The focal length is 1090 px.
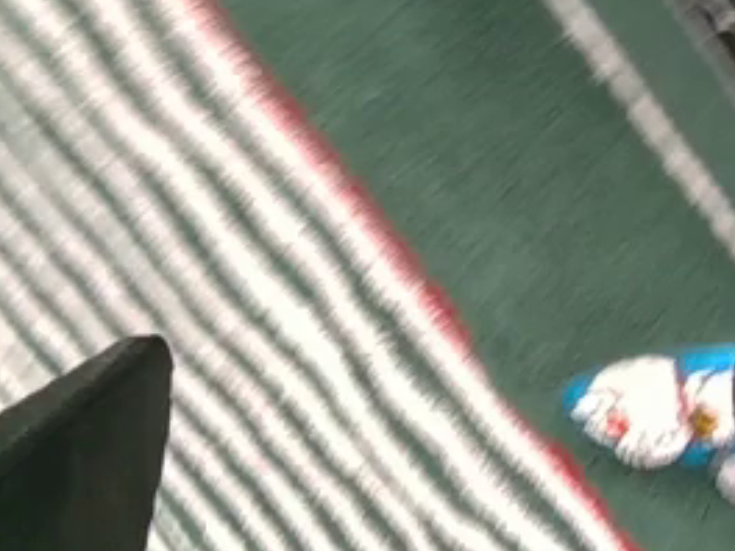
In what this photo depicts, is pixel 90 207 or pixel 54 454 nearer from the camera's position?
pixel 54 454

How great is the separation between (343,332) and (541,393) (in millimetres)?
51

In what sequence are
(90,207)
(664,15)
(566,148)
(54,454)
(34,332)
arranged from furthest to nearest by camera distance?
1. (34,332)
2. (90,207)
3. (566,148)
4. (664,15)
5. (54,454)

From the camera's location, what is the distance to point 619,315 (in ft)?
0.740

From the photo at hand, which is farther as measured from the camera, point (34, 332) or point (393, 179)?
point (34, 332)

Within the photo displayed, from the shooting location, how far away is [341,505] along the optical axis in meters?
0.297

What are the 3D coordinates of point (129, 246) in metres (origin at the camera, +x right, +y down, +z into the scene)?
(-0.061, -0.008, 0.289)

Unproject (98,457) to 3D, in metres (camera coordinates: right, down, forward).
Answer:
(-0.029, 0.020, 0.122)

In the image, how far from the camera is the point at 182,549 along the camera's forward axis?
34.4 centimetres

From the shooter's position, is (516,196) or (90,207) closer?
(516,196)

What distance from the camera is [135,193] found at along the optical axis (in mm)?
279

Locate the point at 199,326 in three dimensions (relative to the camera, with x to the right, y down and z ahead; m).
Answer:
(-0.043, 0.013, 0.291)

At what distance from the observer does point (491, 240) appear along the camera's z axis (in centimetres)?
23.3

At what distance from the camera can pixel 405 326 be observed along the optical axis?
25.6cm

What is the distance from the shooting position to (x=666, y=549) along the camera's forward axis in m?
0.248

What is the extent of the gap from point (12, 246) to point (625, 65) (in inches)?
7.40

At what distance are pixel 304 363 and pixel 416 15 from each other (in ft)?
0.327

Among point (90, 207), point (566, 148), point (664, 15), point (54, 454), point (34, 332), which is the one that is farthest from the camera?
point (34, 332)

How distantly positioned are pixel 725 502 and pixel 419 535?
0.085 meters

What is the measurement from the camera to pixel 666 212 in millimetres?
209

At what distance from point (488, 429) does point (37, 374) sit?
0.148 m

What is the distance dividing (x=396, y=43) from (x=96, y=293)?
127mm

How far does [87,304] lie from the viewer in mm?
309
